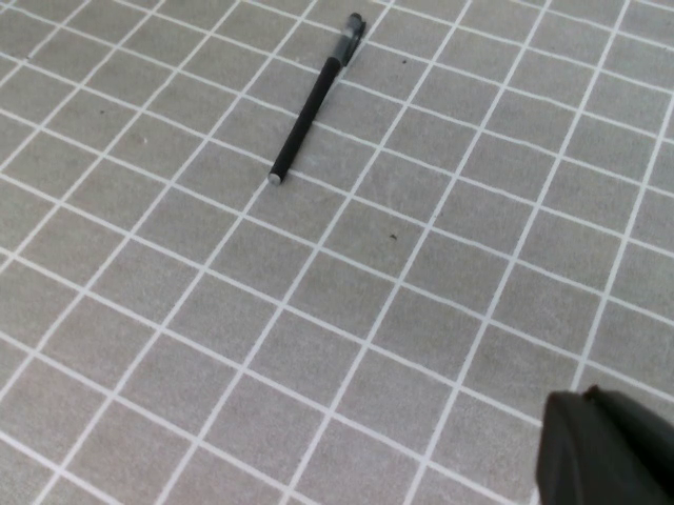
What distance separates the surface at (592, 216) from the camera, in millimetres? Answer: 350
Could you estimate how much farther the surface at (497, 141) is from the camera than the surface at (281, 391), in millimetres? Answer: 87
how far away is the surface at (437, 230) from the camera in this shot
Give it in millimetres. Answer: 349
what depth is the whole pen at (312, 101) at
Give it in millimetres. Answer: 383
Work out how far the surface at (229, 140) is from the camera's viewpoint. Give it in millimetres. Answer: 372
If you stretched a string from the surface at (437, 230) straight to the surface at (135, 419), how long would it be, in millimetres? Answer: 180
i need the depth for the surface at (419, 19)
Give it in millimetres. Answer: 430
